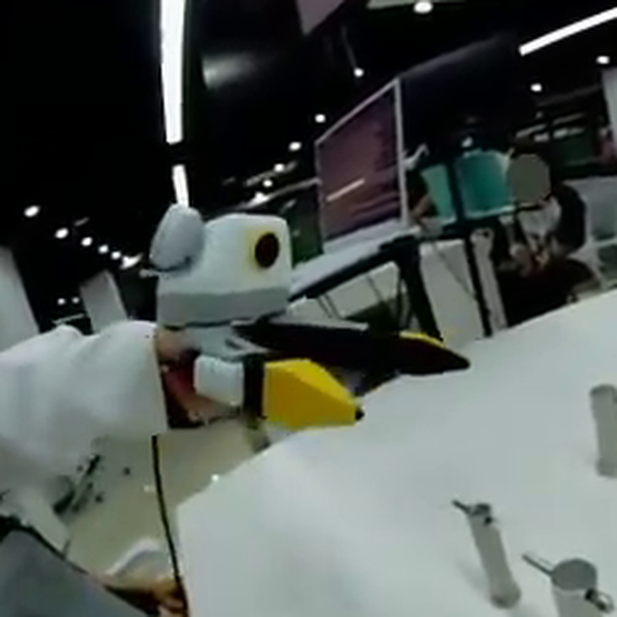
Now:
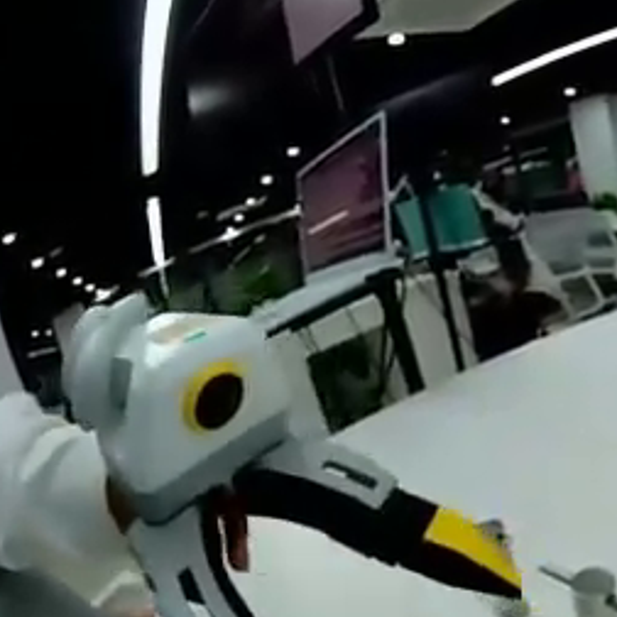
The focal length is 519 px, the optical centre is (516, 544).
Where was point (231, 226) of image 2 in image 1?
[260, 191]
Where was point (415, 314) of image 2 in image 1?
[434, 282]
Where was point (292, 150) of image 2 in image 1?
[319, 117]
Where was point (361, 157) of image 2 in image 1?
[376, 126]
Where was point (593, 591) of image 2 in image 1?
[573, 585]
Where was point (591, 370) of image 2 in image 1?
[610, 343]
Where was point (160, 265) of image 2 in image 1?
hidden
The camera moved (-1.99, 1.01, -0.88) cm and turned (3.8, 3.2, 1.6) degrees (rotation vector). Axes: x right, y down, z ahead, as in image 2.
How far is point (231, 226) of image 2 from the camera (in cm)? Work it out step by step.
Same point in image 1: (260, 191)
Lens distortion: too large to triangulate
Depth: about 385.8 cm
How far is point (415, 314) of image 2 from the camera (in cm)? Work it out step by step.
Same point in image 1: (434, 282)
Lens distortion: too large to triangulate
Depth: about 203.9 cm
